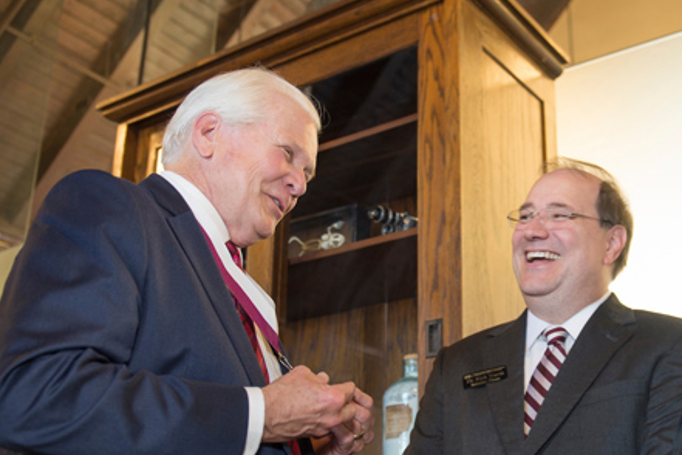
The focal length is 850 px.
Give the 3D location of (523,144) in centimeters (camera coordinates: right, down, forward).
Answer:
(51, -23, 237)

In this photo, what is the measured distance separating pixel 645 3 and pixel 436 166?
1098 mm

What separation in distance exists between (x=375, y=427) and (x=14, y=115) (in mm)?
2280

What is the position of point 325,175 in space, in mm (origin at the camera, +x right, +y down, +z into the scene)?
(-38, -140, 2375)

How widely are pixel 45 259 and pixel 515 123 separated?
4.94 ft

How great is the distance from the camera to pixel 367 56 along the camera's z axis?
2391 millimetres

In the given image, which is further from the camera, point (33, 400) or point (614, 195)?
point (614, 195)

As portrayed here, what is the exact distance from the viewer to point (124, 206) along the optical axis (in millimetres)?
1258

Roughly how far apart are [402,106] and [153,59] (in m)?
2.22

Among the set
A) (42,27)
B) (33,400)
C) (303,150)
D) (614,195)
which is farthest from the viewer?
(42,27)

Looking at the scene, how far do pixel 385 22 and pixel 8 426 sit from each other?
1620 millimetres

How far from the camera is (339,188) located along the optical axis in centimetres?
237

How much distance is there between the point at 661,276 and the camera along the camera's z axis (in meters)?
2.10

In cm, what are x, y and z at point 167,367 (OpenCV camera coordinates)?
(-24, 20, 121)

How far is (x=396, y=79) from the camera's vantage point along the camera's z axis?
2.34 meters

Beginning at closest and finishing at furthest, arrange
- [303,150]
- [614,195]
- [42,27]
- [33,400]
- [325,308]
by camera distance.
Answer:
1. [33,400]
2. [303,150]
3. [614,195]
4. [325,308]
5. [42,27]

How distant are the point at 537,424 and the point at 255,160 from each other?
702mm

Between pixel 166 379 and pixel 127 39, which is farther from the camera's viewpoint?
pixel 127 39

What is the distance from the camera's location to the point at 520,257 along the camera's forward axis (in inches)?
72.8

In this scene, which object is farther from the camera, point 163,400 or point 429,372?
point 429,372

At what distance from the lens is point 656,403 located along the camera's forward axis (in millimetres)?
1479

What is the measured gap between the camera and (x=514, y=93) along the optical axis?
2.39 metres

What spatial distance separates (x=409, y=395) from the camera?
7.15 ft
